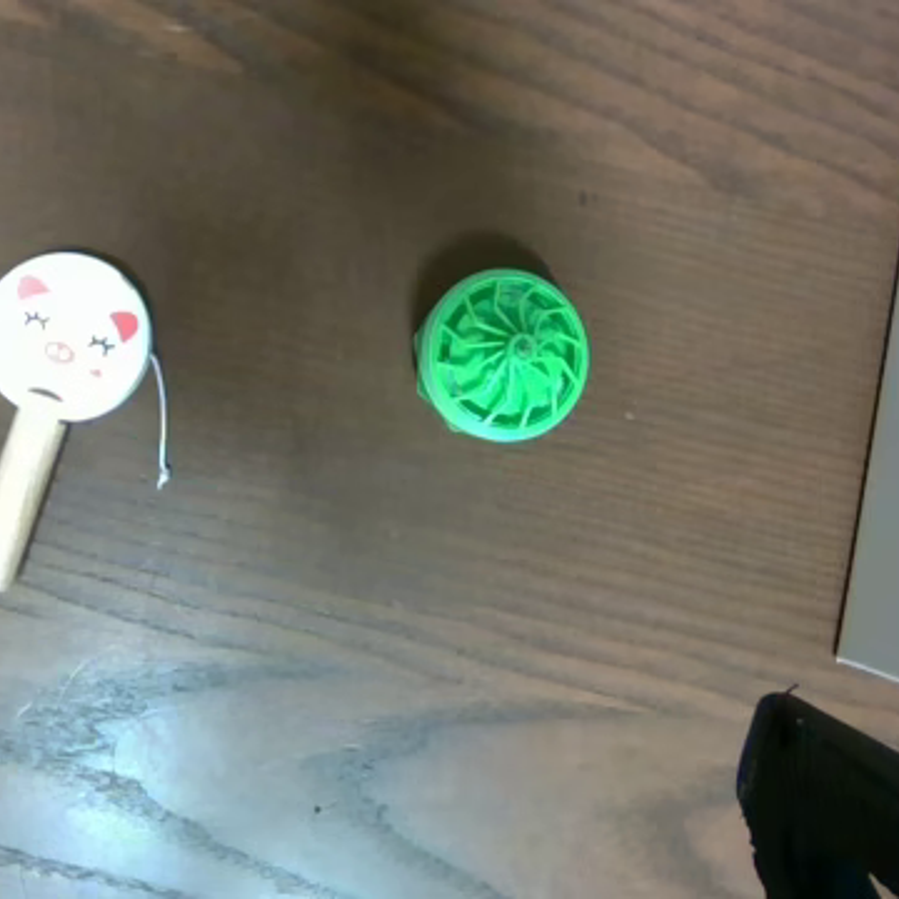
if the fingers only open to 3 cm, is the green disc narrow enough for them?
no
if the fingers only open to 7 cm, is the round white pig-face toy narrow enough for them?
yes
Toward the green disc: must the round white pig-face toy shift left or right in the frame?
right
